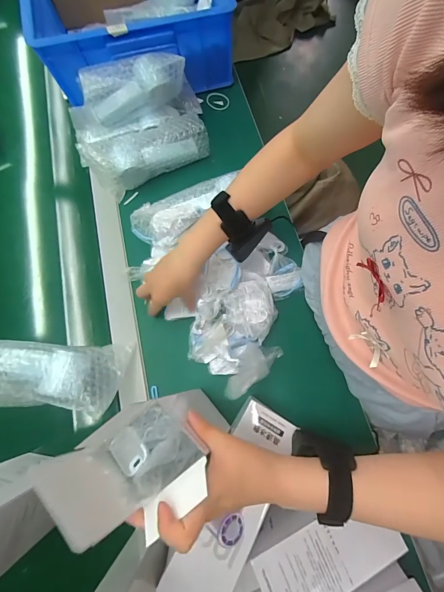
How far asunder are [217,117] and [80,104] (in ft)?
0.87

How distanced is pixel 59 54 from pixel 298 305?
0.57 metres

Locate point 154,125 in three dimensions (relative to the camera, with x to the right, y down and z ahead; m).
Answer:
(-0.121, -0.308, 0.524)

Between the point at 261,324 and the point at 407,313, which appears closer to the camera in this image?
the point at 407,313

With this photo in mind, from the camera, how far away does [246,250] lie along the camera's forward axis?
42.8 cm

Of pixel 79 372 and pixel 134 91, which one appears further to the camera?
pixel 134 91

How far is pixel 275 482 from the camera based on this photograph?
1.037 feet

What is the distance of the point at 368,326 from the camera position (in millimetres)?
290

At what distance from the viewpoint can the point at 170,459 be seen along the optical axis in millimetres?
336

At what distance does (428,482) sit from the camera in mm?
290

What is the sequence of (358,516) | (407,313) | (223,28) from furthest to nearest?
1. (223,28)
2. (358,516)
3. (407,313)

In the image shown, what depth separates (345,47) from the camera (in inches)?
66.99

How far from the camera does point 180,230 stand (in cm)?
48.7

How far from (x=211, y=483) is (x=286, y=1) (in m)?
2.24

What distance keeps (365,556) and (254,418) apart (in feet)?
0.60

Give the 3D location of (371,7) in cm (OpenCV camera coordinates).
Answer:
(10.1, -19.6, 17.4)

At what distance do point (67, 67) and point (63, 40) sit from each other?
1.71 inches

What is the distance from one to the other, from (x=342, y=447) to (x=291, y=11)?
7.078ft

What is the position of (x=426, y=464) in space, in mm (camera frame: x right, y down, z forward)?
(191, 153, 299)

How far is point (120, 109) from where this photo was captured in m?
0.52

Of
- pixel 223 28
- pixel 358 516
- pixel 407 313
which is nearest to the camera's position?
pixel 407 313

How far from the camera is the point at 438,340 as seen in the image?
19.1 cm

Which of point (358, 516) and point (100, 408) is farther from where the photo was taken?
point (100, 408)
